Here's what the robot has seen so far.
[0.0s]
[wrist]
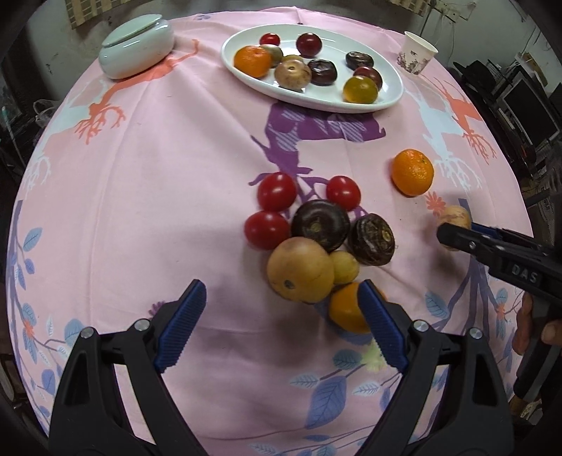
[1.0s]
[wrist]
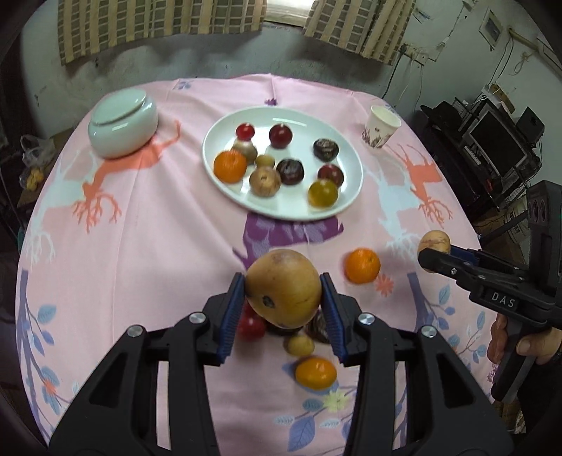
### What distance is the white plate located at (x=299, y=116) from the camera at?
386mm

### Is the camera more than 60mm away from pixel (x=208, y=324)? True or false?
true

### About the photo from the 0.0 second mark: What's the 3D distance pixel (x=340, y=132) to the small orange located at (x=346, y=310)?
172mm

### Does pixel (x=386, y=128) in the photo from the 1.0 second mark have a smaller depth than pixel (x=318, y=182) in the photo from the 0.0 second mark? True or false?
false

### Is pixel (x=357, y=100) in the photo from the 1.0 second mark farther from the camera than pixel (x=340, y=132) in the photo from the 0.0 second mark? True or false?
true

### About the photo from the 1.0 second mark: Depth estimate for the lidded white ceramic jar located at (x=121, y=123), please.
241mm

